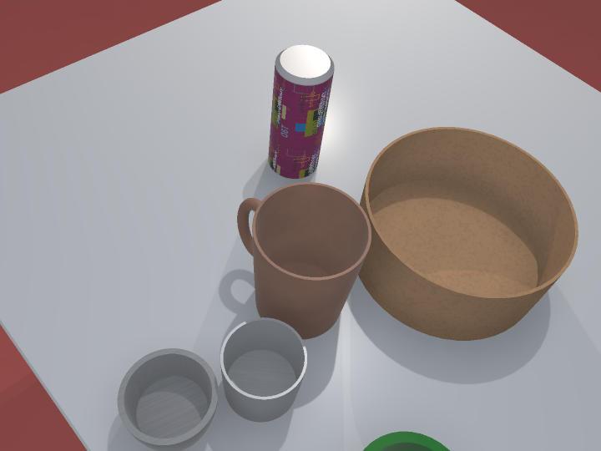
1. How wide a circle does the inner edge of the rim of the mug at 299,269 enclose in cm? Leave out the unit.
9
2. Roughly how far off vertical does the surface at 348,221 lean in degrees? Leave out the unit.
3
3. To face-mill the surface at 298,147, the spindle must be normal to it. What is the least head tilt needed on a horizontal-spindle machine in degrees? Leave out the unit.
0
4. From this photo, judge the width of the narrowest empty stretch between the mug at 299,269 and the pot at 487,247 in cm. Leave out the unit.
2
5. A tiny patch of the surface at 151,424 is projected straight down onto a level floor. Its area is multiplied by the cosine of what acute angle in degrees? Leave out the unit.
0
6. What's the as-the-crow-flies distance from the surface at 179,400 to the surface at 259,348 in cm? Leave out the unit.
8
